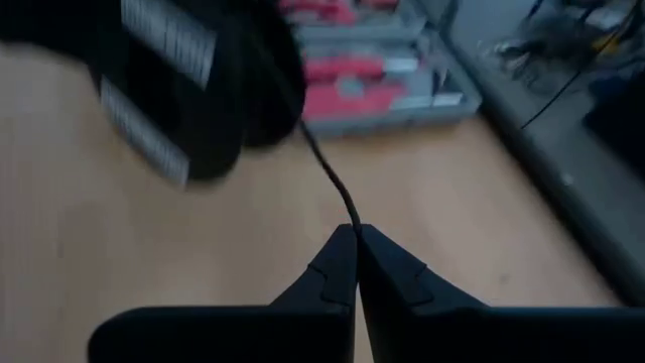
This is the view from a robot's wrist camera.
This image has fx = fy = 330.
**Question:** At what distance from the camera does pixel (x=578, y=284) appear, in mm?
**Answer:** Roughly 272 millimetres from the viewpoint.

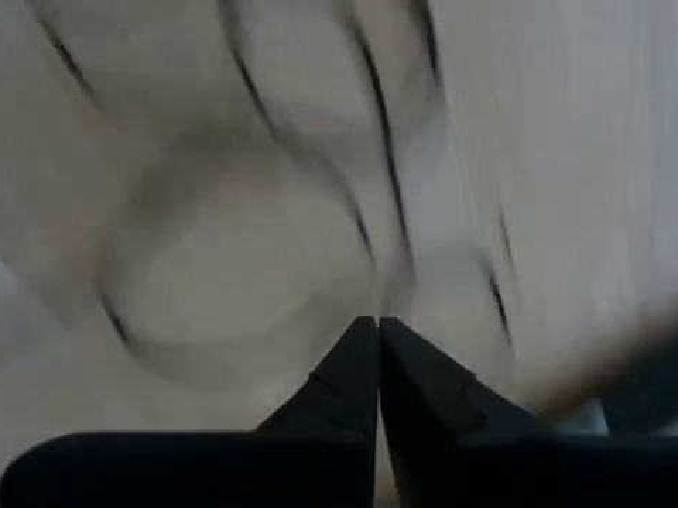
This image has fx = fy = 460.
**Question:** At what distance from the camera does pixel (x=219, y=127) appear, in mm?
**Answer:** Roughly 152 millimetres from the viewpoint.

